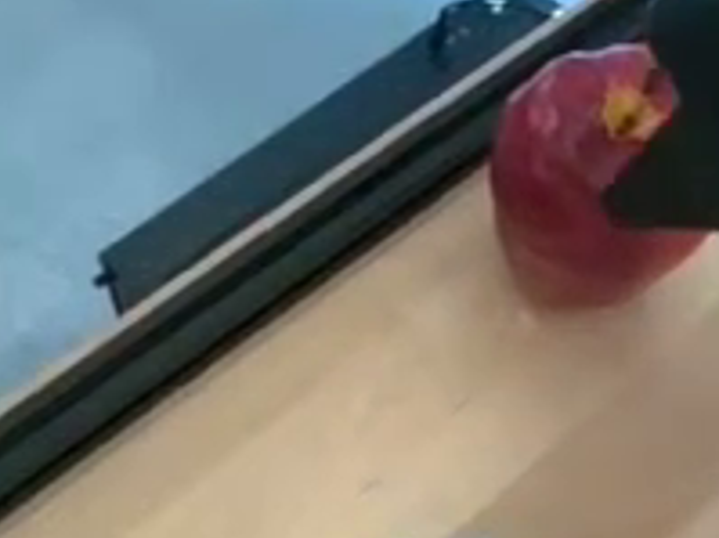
Input: Depth check: which is nearer the camera, the surface at [214, 55] or the surface at [435, 355]?
Output: the surface at [435, 355]
Input: What's the range from the camera to the surface at [323, 153]? Round it.
Output: 95 cm
Input: Which is the closer of the two, the surface at [131, 204] or the surface at [308, 355]?
Output: the surface at [308, 355]
